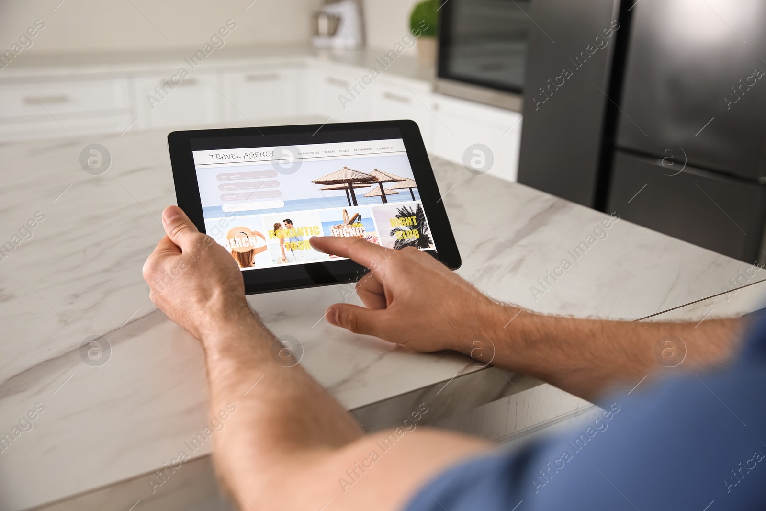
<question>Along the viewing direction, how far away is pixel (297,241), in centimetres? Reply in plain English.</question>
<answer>In this image, the depth of pixel (297,241) is roughly 77.5 centimetres.</answer>
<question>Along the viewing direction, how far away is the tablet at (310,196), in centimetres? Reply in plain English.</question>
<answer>In this image, the depth of the tablet at (310,196) is roughly 79.7 centimetres.</answer>
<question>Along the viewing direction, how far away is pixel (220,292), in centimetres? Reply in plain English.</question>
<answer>In this image, the depth of pixel (220,292) is roughly 71.7 centimetres.</answer>
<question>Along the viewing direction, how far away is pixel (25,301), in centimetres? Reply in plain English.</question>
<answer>In this image, the depth of pixel (25,301) is roughly 77.8 centimetres.</answer>
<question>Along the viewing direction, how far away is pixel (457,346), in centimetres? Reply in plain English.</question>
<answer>In this image, the depth of pixel (457,346) is roughly 71.6 centimetres.</answer>
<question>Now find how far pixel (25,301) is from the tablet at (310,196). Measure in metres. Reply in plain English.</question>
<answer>The 3D distance between the tablet at (310,196) and pixel (25,301) comes to 0.262 metres.</answer>
